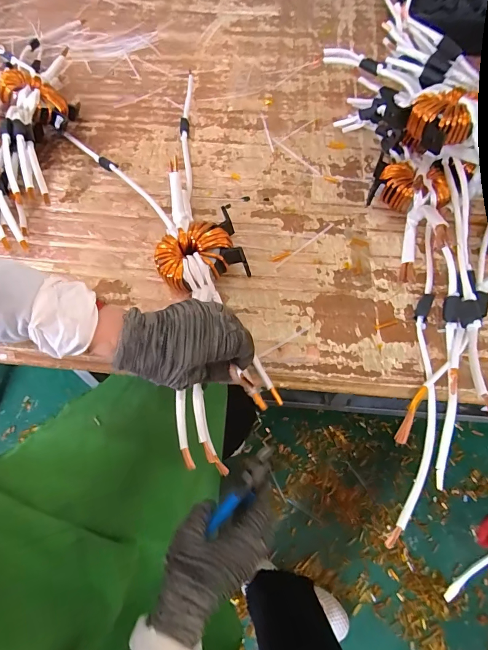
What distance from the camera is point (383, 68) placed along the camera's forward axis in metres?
0.51

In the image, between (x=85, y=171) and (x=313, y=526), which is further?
(x=313, y=526)

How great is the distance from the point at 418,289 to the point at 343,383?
6.46 inches

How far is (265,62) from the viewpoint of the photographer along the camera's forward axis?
0.74 m

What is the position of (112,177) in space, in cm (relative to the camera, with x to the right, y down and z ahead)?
(-20.5, -23.0, 56.0)

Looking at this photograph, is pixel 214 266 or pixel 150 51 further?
pixel 150 51

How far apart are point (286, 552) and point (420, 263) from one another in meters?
0.80

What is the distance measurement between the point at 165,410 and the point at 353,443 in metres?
0.73

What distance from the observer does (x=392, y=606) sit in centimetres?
86.3

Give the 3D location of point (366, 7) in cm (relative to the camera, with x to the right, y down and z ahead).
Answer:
(29.2, -76.0, 86.0)

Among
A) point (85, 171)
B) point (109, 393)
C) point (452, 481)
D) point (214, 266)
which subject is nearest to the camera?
point (214, 266)

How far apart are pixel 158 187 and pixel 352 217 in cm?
29.6

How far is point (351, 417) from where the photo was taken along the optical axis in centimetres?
108.0

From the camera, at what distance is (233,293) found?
45.4 cm

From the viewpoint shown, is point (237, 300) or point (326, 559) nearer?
point (237, 300)

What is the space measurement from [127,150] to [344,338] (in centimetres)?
46.6

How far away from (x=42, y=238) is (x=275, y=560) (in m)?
0.89

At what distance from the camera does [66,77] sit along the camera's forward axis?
0.69 meters

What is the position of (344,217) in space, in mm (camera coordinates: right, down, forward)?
(145, -155, 519)

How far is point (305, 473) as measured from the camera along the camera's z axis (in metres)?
1.00

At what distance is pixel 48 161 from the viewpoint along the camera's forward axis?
57.3cm

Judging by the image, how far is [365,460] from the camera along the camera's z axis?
3.384 ft

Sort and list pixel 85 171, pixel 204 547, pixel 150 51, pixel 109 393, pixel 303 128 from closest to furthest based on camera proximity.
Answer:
1. pixel 204 547
2. pixel 109 393
3. pixel 85 171
4. pixel 303 128
5. pixel 150 51
